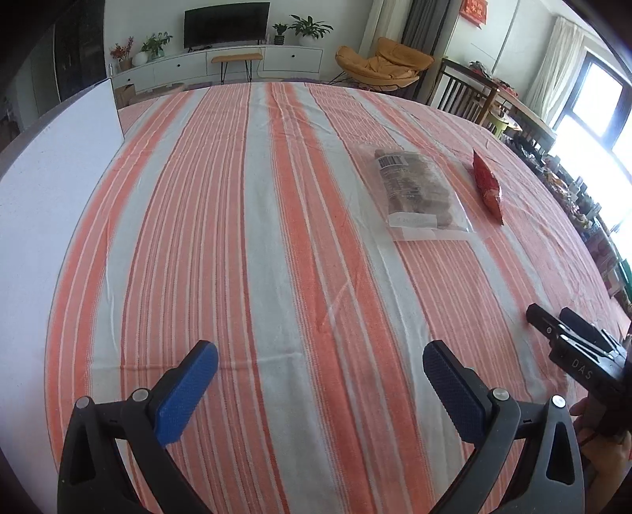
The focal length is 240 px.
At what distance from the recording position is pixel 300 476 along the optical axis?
0.09 m

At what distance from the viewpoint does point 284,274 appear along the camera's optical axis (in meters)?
0.15

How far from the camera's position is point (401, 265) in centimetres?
16.7

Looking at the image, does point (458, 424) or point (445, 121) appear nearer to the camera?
point (458, 424)

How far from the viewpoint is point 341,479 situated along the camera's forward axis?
89 mm

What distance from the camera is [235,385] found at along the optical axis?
108 mm

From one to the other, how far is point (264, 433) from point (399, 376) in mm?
79

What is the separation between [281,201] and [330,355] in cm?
11.9

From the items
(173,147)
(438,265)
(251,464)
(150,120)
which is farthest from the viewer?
(150,120)

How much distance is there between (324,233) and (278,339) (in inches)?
3.21

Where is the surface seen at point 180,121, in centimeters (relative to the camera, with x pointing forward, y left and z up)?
(24.5, 18.8, 20.6)

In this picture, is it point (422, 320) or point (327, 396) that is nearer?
point (327, 396)

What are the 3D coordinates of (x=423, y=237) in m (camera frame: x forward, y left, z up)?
(0.186, -0.086, 0.029)

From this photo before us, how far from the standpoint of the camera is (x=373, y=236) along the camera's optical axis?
0.18 metres

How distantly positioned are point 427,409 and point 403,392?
2.0 cm

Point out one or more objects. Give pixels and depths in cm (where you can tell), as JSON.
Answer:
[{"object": "white board", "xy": [51, 189]}, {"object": "orange chair", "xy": [379, 63]}, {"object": "striped tablecloth", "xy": [257, 237], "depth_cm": 15.9}, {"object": "TV cabinet", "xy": [187, 66]}, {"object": "red snack packet", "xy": [487, 186], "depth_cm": 23.6}]

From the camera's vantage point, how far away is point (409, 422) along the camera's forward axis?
11.0 cm

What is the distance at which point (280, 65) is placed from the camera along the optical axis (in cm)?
178.6
